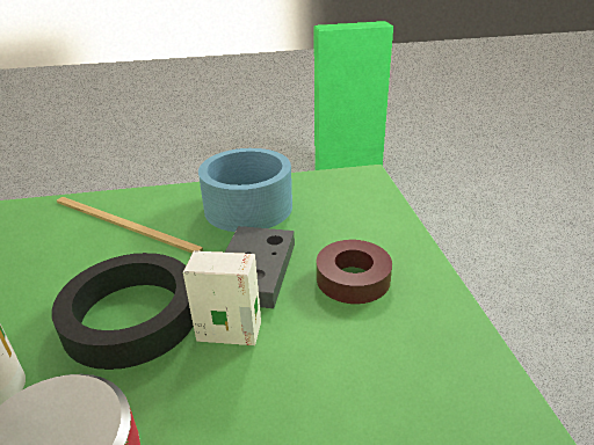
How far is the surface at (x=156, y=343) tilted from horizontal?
90°.
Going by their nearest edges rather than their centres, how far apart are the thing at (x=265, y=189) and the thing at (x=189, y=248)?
37 millimeters.
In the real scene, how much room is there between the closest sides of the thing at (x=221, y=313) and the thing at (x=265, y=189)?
120 millimeters.
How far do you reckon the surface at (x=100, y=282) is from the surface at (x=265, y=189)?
165 millimeters.
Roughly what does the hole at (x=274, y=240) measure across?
15 millimeters.
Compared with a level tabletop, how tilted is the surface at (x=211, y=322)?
90°.
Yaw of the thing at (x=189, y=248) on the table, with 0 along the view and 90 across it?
58°.
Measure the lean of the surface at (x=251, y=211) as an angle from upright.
0°.
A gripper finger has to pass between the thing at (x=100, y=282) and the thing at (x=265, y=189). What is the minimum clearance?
81 millimeters.
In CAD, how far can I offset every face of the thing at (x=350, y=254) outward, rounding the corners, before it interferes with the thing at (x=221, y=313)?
59 millimeters.
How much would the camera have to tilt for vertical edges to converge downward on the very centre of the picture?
57°.
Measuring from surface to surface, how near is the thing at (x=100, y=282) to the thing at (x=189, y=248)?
36 millimeters.
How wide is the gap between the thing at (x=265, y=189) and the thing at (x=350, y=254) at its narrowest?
78 millimeters.
